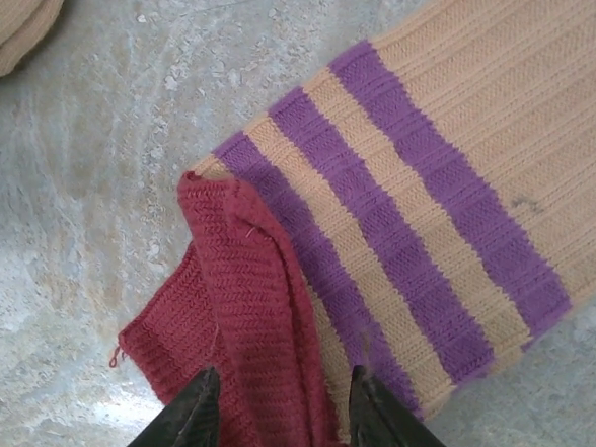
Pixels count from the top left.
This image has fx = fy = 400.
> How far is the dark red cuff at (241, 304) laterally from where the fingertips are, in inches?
left 0.4 inches
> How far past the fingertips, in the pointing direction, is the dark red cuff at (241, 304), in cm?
1.6 centimeters
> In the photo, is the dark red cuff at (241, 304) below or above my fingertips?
above
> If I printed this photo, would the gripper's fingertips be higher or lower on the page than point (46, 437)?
higher
